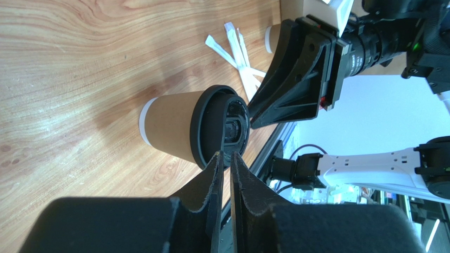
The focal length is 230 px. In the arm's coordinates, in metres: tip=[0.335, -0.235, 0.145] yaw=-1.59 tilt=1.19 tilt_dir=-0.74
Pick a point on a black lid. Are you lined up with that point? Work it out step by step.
Black lid: at (219, 122)
Spot straight below the gripper: (105, 139)
Gap right in the picture: about 0.041 m
Gap up in the picture: about 0.020 m
Picture right, in the arm's axes = (cos(yaw), sin(yaw)) = (cos(-1.59), sin(-1.59)) = (-0.019, -1.000)
Picture up, in the arm's axes = (-sin(yaw), cos(yaw)) = (1.000, -0.019)
Move = gap right * picture right + gap up * picture up = 0.041 * (-0.019, -1.000) + 0.020 * (1.000, -0.019) = (0.019, -0.041) m
New position = tip + move = (0.335, -0.235) + (0.019, -0.041) = (0.354, -0.276) m
Length of the move = sqrt(0.019^2 + (-0.041)^2) = 0.045 m
Lined up (within 0.02 m)? 0.045 >= 0.02, so no
